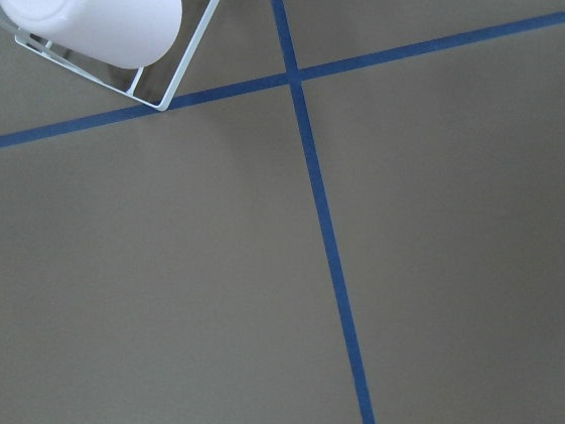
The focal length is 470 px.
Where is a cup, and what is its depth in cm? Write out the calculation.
Pixel: (109, 5)
Edges: (3, 9), (181, 9)
Size in the image = 181 − 3 = 178 px
Physical size ≈ 9.9 cm
Distance = focal length × physical size / size in the image = 470 × 9.9 / 178 = 26.1 cm
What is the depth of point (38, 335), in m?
0.38
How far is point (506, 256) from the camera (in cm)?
38.5
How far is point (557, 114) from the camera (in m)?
0.39
